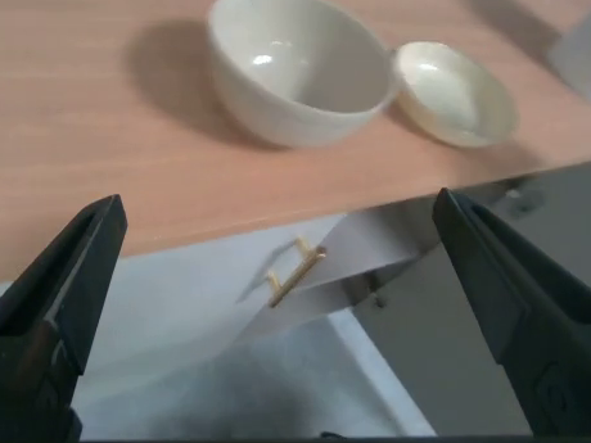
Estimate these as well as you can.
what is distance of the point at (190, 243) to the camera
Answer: 220 millimeters
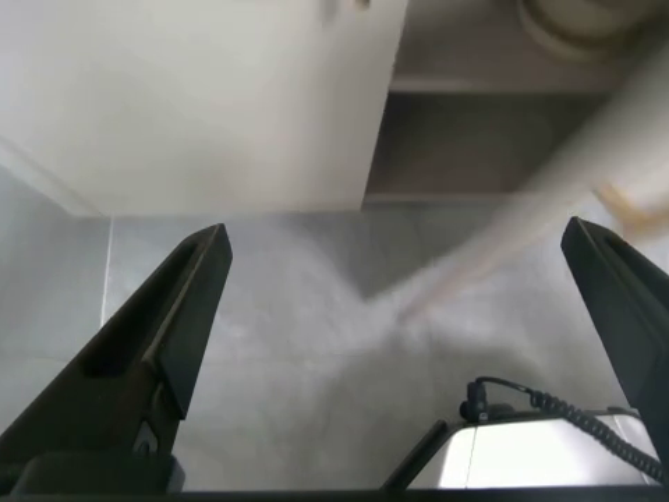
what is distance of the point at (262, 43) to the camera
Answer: 346 millimeters
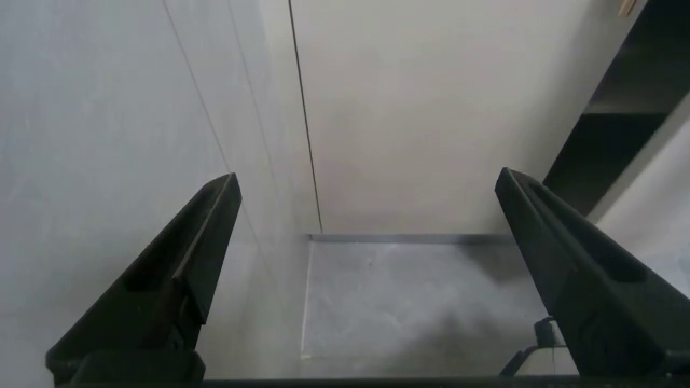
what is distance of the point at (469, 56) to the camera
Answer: 422 millimeters
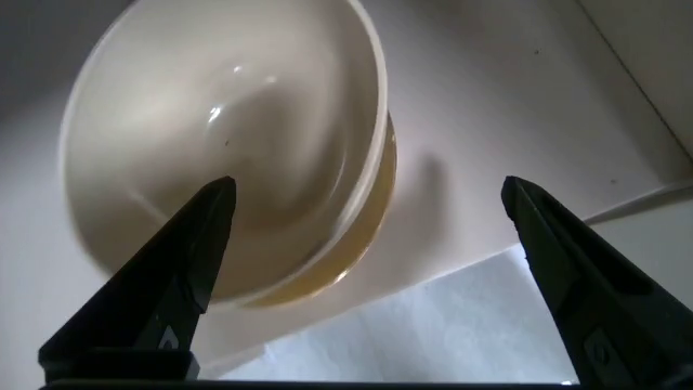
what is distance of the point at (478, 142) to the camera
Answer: 183 millimeters
